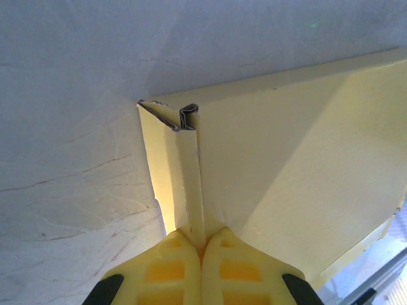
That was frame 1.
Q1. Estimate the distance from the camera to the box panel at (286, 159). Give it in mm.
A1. 98

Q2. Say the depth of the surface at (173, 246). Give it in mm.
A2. 79

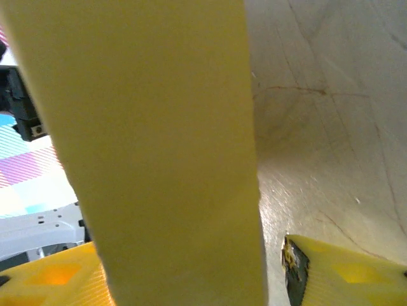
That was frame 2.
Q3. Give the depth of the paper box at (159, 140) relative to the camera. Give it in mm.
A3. 52

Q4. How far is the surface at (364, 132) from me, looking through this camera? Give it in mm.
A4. 69

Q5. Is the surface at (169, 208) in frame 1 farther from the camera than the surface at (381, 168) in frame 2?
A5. yep

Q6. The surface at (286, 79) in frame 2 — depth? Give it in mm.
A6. 89

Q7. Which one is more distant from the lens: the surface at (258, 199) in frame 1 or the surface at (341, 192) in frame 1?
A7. surface at (341, 192) in frame 1

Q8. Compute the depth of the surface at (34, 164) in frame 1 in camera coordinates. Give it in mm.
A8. 74

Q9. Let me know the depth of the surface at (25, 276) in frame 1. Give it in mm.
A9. 85

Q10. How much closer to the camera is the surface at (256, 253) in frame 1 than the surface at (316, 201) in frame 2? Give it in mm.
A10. 20

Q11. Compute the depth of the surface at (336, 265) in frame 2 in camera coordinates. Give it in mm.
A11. 68

